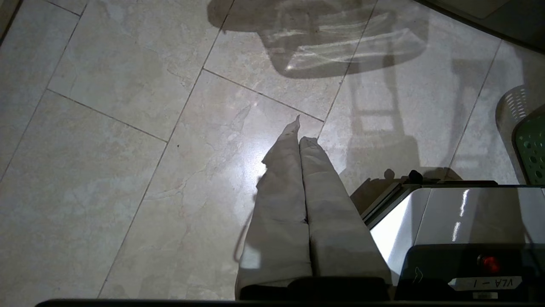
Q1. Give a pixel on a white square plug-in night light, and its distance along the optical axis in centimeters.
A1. The camera can't see the white square plug-in night light from here.

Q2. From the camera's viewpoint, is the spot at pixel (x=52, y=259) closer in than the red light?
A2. no

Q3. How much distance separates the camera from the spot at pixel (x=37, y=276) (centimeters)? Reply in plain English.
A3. It's 69.0 cm away.

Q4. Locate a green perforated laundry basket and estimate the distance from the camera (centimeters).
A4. (x=532, y=149), 65.1 cm

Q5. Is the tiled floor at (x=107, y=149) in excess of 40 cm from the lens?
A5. yes

